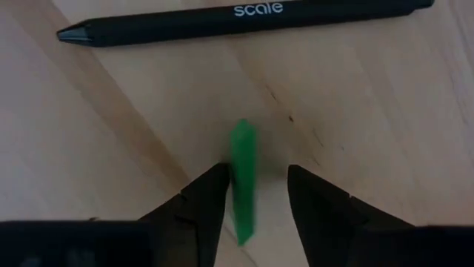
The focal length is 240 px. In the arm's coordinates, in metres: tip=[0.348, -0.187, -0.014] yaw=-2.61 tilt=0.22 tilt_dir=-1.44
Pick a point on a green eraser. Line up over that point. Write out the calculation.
Green eraser: pixel (244, 133)
Going straight down, the gripper lands at: (260, 177)
Error right in the picture ≈ -0.009 m
Error up in the picture ≈ 0.023 m
Picture right, in the arm's axes = (cos(yaw), sin(yaw)) = (cos(-2.61), sin(-2.61)) = (-0.862, -0.507)
Picture up, in the arm's axes = (-sin(yaw), cos(yaw)) = (0.507, -0.862)
Move = error right × picture right + error up × picture up = -0.009 × (-0.862, -0.507) + 0.023 × (0.507, -0.862) = (0.019, -0.015) m
Goal = tip + move = (0.348, -0.187) + (0.019, -0.015) = (0.367, -0.202) m
Length of the move = √(0.019² + (-0.015)²) = 0.024 m
Lined up before the move (within 0.02 m)? 0.024 ≥ 0.02, so no
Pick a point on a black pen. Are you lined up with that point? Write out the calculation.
Black pen: pixel (155, 27)
Going straight down, the gripper lands at: (260, 177)
Error right in the picture ≈ -0.041 m
Error up in the picture ≈ 0.061 m
Picture right, in the arm's axes = (cos(yaw), sin(yaw)) = (cos(-2.61), sin(-2.61)) = (-0.862, -0.507)
Picture up, in the arm's axes = (-sin(yaw), cos(yaw)) = (0.507, -0.862)
Move = error right × picture right + error up × picture up = -0.041 × (-0.862, -0.507) + 0.061 × (0.507, -0.862) = (0.066, -0.032) m
Goal = tip + move = (0.348, -0.187) + (0.066, -0.032) = (0.414, -0.219) m
Length of the move = √(0.066² + (-0.032)²) = 0.073 m
Lined up (within 0.02 m)? 0.073 ≥ 0.02, so no
